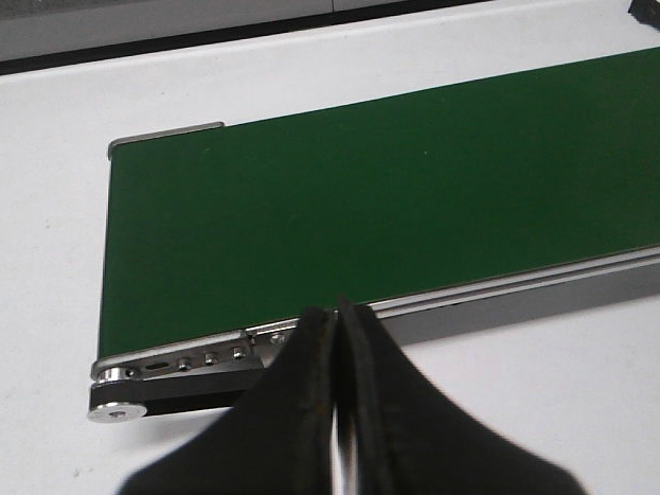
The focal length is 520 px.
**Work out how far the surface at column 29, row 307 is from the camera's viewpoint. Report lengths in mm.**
Approximately 371 mm.

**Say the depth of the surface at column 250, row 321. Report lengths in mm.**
279 mm.

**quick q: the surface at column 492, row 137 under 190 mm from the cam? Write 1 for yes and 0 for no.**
0

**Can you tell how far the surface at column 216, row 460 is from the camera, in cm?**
6.3 cm.

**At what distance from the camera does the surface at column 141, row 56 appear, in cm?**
Roughly 50.8 cm.

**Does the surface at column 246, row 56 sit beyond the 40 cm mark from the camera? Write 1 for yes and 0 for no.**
1

